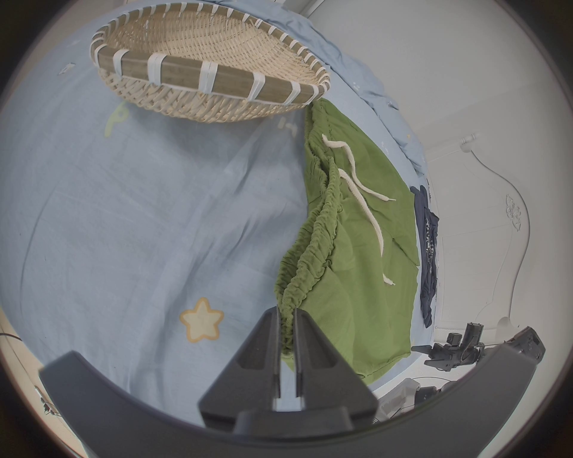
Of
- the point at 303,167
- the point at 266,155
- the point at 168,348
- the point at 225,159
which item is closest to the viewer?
the point at 168,348

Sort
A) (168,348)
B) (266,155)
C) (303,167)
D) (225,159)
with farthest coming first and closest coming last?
(303,167) → (266,155) → (225,159) → (168,348)

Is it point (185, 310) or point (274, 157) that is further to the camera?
point (274, 157)

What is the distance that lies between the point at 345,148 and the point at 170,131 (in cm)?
19.9

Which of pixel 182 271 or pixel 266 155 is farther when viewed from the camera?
pixel 266 155

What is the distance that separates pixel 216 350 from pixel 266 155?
0.199m

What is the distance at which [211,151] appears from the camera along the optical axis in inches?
5.13

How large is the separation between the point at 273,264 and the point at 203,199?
0.087 metres

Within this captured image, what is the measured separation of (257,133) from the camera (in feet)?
0.525

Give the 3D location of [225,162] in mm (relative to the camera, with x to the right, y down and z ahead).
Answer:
(-59, -65, 136)

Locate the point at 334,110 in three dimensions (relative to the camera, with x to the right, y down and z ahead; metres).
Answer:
(0.094, -0.234, 0.249)

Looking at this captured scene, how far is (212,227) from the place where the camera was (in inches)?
4.79

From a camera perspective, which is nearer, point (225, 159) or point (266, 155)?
point (225, 159)

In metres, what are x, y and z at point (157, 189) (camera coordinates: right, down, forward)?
(-0.104, -0.033, 0.101)

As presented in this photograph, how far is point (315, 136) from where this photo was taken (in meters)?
0.166

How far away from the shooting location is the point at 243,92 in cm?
6.9

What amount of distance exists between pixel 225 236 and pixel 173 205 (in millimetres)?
51

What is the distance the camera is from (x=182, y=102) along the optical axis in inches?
2.62

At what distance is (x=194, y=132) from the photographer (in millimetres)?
123

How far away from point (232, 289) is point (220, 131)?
155 millimetres

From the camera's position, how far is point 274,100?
0.286ft

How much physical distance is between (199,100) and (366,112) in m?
0.578

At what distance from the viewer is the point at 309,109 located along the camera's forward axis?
197 millimetres
